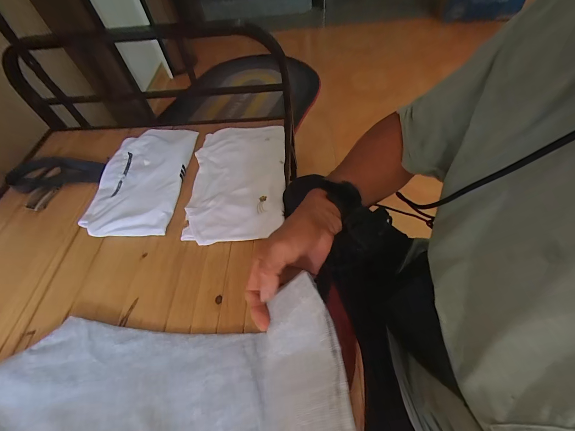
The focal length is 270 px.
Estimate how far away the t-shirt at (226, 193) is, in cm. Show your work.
Opposite edges: (232, 128), (232, 241)
True size ≈ 28.3 cm
Apparent size = 241 - 128 = 113 px
Distance from the camera = focal length × true size / apparent size = 270 × 28.3 / 113 = 67.6 cm
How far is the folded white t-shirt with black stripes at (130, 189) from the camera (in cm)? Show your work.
Opposite edges: (78, 225), (198, 133)
True size ≈ 38.4 cm
Apparent size = √((198 - 78)² + (225 - 133)²) = 151 px
Distance from the camera = focal length × true size / apparent size = 270 × 38.4 / 151 = 68.7 cm
